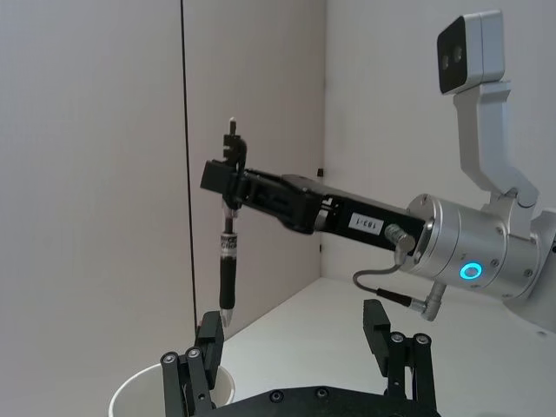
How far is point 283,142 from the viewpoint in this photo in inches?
24.87

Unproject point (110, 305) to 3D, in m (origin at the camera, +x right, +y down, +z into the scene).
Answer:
(-0.183, 0.110, 0.369)

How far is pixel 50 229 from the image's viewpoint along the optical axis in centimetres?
31.2

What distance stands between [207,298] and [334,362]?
0.663ft

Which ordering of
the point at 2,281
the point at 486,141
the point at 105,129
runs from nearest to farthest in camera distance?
1. the point at 486,141
2. the point at 2,281
3. the point at 105,129

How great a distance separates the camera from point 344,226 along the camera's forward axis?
0.224 meters

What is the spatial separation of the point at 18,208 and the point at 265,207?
0.225m

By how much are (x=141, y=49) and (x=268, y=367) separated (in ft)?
1.414

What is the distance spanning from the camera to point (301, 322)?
1.970 ft

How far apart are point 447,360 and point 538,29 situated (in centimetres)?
52.6

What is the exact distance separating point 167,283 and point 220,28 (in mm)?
352

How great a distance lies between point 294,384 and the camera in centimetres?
43.5

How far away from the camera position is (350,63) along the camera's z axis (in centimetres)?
69.6

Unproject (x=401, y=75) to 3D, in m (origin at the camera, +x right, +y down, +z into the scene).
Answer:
(0.231, -0.243, 0.643)

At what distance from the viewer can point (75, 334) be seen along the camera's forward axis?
33.7 cm

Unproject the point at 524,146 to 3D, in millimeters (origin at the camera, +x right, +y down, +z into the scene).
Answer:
(400, -94, 554)

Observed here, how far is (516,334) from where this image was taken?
0.574 metres

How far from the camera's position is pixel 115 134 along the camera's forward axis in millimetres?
360

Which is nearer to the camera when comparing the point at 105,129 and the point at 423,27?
the point at 105,129

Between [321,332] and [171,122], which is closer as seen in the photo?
[171,122]

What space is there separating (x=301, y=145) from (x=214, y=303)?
349mm

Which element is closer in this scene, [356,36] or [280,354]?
[280,354]

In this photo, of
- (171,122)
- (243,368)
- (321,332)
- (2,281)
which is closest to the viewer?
(2,281)
